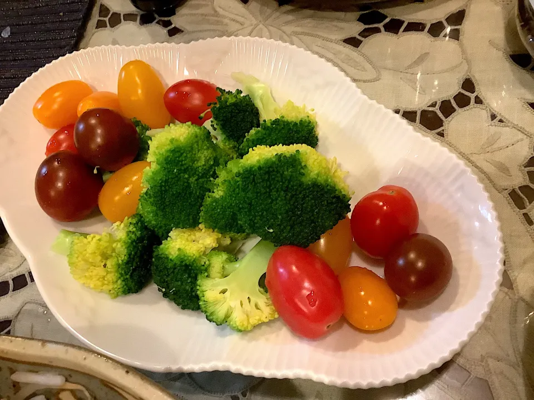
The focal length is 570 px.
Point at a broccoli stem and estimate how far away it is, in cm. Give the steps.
Position in the image: (252, 258)
Edges: (224, 275), (274, 246)
Size in the image = √((274 - 224)² + (275 - 246)²) = 58 px
Actual size ≈ 2.3 cm
Distance from the camera = focal length · actual size / size in the image = 570 · 2.3 / 58 = 22.6 cm
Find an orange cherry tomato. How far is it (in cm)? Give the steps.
Position in the image: (142, 94)
Edges: (127, 63), (158, 127)
Size in the image = √((158 - 127)² + (127 - 63)²) = 71 px
Actual size ≈ 3.3 cm
Distance from the camera = focal length · actual size / size in the image = 570 · 3.3 / 71 = 26.5 cm
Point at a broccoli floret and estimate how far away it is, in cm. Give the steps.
Position in the image: (278, 195)
Edges: (204, 201), (350, 190)
Size in the image = √((350 - 204)² + (201 - 190)²) = 146 px
Actual size ≈ 5.5 cm
Distance from the camera = focal length · actual size / size in the image = 570 · 5.5 / 146 = 21.5 cm
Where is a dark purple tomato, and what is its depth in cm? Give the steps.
Position in the image: (67, 186)
Edges: (53, 154), (81, 219)
Size in the image = √((81 - 53)² + (219 - 154)²) = 71 px
Actual size ≈ 3.1 cm
Distance from the camera = focal length · actual size / size in the image = 570 · 3.1 / 71 = 24.9 cm
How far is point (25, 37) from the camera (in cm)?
32.9
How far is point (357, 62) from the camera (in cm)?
30.0
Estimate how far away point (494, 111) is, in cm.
27.4
